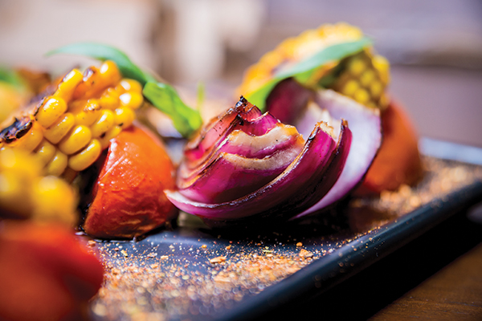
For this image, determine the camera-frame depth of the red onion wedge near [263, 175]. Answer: 16.5 centimeters
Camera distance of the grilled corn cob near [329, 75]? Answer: 21.5 centimeters
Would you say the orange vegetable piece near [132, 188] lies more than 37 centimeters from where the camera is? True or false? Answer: False
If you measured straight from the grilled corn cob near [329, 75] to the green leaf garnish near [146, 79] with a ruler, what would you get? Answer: 6.8 centimeters
